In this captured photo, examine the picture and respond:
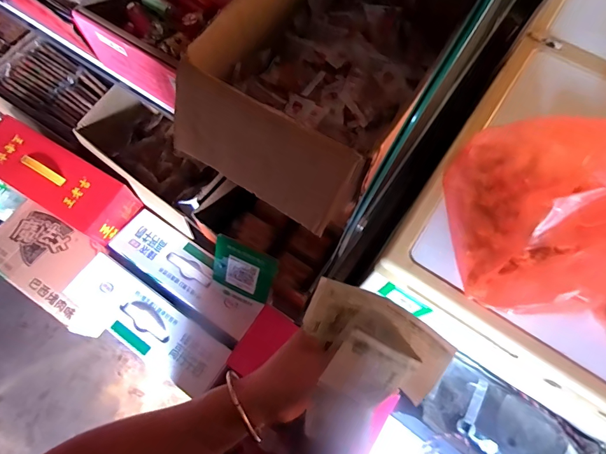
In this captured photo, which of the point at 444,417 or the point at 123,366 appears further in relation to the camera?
the point at 123,366

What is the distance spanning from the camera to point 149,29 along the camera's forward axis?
1.983 ft

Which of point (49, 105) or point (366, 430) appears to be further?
point (49, 105)

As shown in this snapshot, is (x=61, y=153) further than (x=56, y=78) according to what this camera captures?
No

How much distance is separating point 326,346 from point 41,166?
30.42 inches

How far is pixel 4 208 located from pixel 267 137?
1.193 meters

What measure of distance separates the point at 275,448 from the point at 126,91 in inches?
33.15

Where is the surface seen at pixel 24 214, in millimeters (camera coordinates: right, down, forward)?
(-750, -34, 977)

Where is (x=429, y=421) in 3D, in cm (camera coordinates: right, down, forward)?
(21.5, 33.1, 65.6)

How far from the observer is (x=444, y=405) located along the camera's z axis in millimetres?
664

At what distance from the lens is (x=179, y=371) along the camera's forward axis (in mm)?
697

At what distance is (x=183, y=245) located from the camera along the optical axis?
2.636ft

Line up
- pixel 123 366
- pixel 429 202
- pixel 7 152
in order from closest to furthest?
pixel 429 202 < pixel 7 152 < pixel 123 366

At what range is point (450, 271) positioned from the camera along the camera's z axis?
525 millimetres

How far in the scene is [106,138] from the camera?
2.826 ft

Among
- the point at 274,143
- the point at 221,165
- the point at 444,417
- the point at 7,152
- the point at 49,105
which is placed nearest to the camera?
the point at 274,143

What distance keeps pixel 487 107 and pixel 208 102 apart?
1.601 ft

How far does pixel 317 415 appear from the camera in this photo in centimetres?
38.1

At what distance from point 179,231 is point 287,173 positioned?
0.463 m

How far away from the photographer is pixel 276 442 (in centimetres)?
76.5

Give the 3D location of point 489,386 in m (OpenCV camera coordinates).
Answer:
(0.320, 0.275, 0.671)

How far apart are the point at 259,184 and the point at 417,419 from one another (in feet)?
1.578

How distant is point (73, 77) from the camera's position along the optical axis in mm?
937
